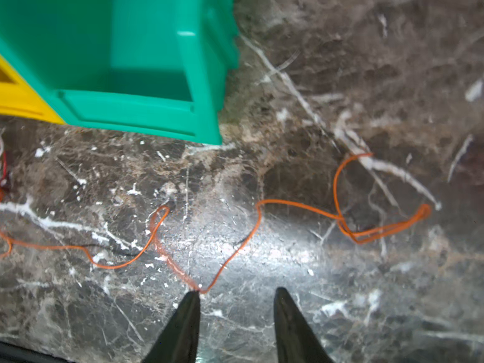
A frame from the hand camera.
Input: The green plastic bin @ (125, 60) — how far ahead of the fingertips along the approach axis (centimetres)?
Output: 13.0
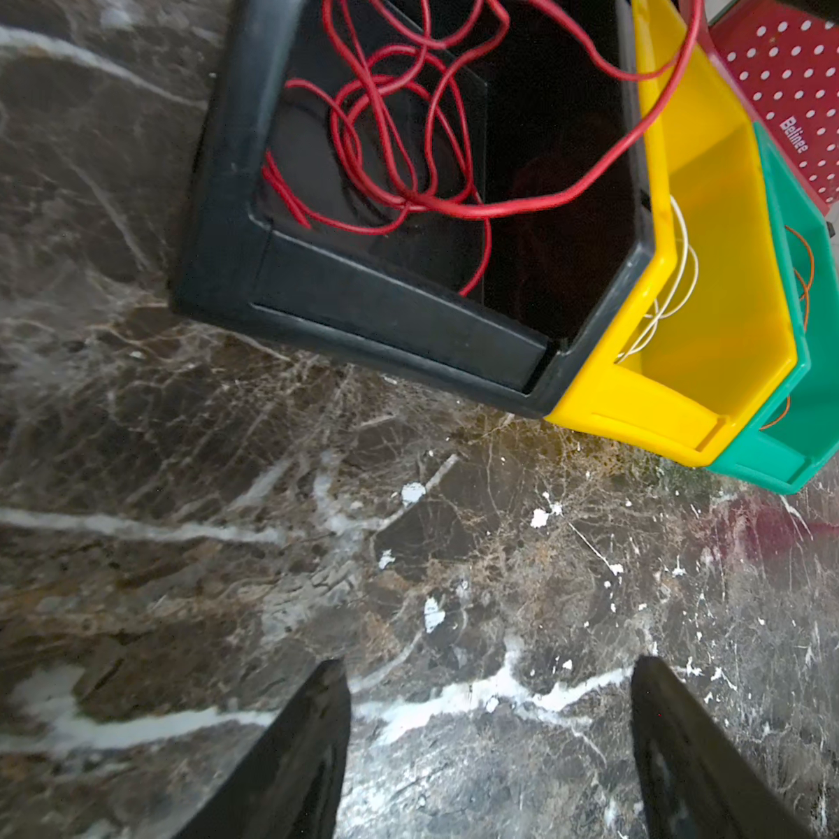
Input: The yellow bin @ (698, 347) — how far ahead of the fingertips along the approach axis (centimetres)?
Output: 17.8
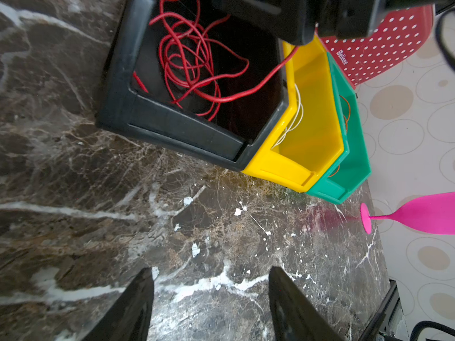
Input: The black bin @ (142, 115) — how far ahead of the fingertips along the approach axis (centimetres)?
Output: 5.3
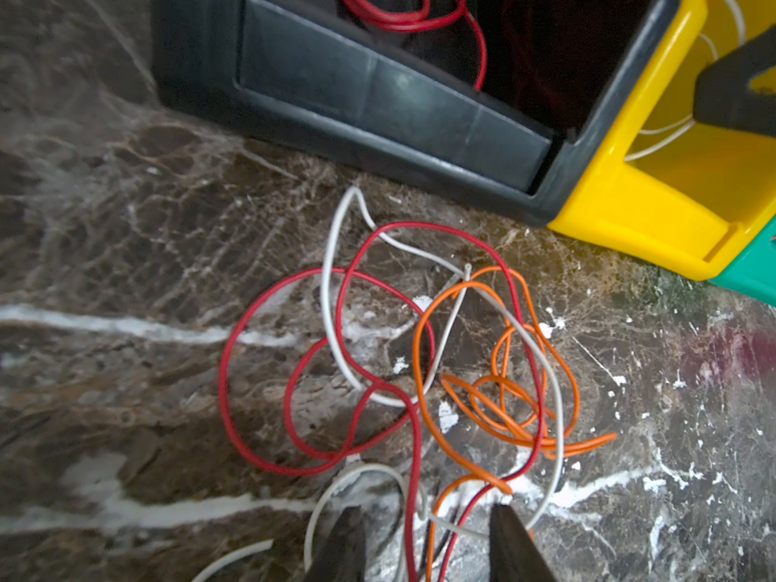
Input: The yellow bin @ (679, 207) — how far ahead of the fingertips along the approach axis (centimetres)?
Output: 9.6
